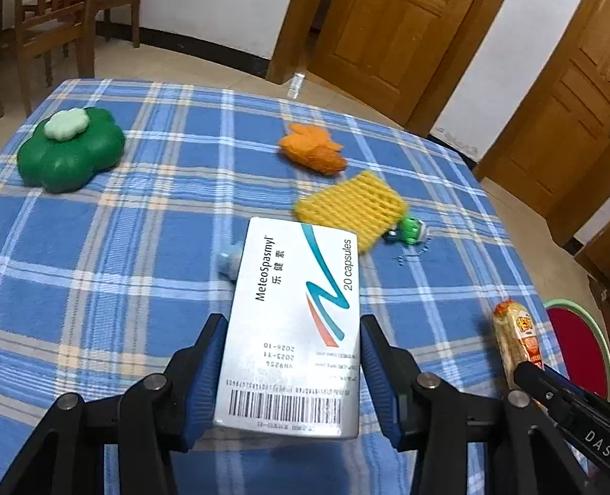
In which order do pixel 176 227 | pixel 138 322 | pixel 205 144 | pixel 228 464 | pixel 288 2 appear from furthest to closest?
1. pixel 288 2
2. pixel 205 144
3. pixel 176 227
4. pixel 138 322
5. pixel 228 464

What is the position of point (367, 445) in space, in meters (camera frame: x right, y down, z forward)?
(0.036, 0.111, 0.148)

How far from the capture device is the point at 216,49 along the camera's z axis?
1583mm

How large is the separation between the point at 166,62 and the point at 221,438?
1.990 meters

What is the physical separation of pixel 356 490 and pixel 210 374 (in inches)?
4.48

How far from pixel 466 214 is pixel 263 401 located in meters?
0.317

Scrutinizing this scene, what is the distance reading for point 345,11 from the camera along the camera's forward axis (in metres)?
1.544

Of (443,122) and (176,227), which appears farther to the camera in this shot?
(443,122)

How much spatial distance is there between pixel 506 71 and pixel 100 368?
1835 millimetres

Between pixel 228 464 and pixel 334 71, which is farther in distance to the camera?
pixel 334 71

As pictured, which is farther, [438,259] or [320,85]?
[320,85]

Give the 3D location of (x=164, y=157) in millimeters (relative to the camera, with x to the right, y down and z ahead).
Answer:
(-116, -75, 234)

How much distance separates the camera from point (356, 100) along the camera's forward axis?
1852 millimetres

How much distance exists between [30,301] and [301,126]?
27.6 centimetres

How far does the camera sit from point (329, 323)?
115mm

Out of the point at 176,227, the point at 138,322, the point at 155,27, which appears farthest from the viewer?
the point at 155,27

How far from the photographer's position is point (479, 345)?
0.215 meters

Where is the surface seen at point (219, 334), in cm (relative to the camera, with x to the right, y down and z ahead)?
(-3.0, 3.1, 10.6)

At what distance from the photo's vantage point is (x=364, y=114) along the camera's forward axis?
173.8 cm

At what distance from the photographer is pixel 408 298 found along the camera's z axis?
222mm

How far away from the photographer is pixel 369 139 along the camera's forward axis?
356 millimetres

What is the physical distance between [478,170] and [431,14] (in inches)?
38.02

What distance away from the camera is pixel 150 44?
1613 millimetres
